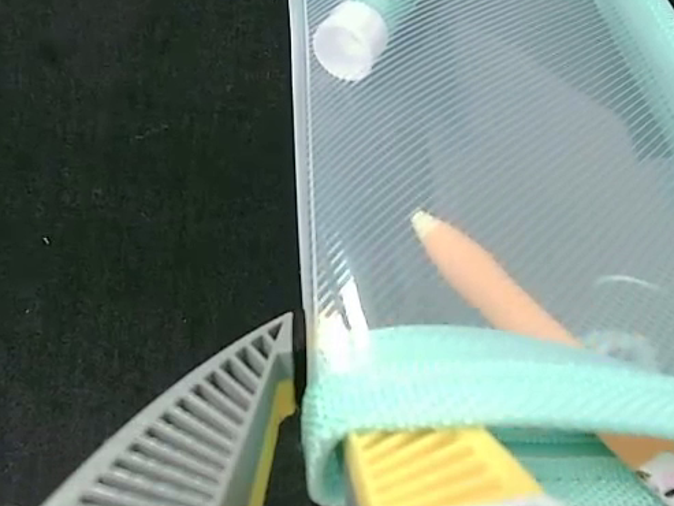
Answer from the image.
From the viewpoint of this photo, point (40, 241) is 0.232 metres away.
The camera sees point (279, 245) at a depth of 0.236 metres.
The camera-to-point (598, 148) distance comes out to 0.179 metres.
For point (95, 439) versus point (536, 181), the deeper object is point (95, 439).
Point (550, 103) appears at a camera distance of 0.185 metres.
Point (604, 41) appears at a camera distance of 0.200 metres.
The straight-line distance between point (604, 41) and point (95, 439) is 0.228 metres.
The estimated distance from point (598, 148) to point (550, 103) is 0.020 metres.
